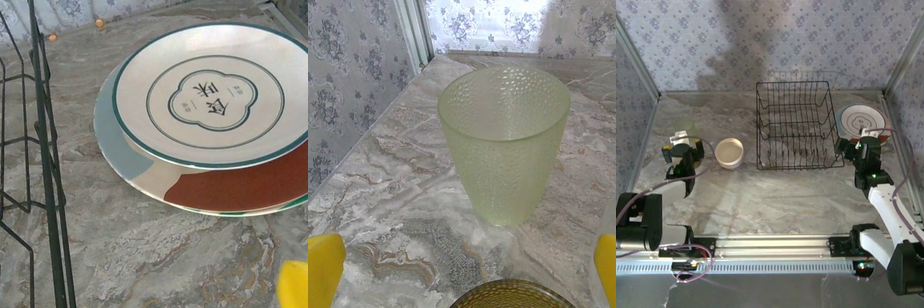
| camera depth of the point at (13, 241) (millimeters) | 277 |
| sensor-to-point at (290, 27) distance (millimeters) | 444 |
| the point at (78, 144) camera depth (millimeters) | 339 |
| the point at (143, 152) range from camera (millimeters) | 297 |
